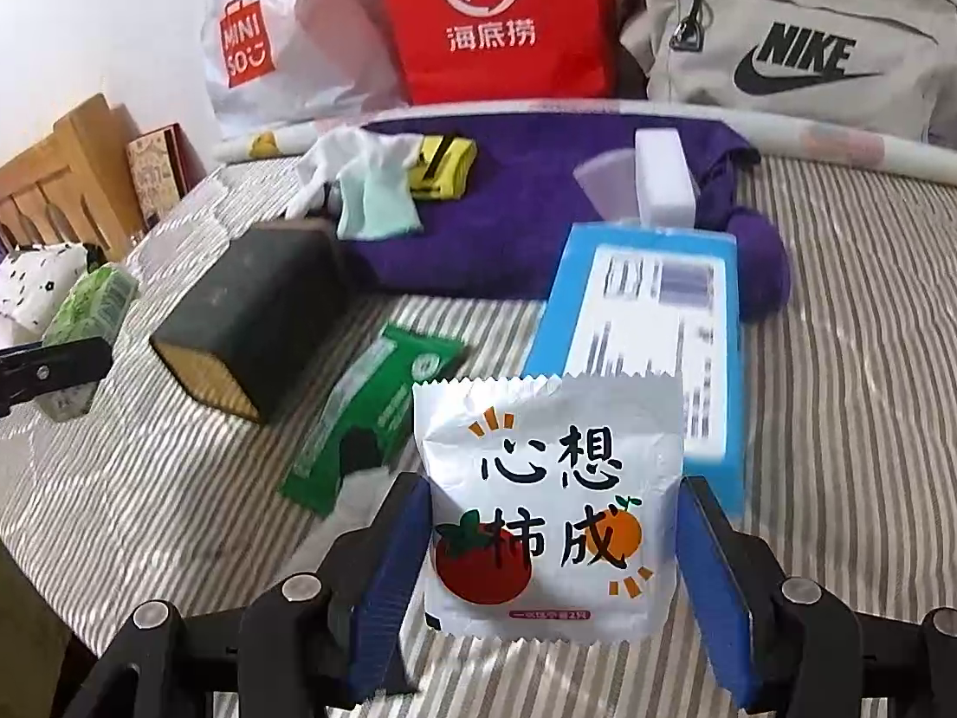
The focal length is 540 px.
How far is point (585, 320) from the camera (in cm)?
22.8
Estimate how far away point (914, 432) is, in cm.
23.7
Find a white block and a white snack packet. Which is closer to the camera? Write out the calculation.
White block: pixel (663, 176), depth ~ 31.0 cm
White snack packet: pixel (552, 477), depth ~ 11.4 cm
Comparison: 11.4 < 31.0
Answer: white snack packet
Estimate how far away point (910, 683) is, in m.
0.056
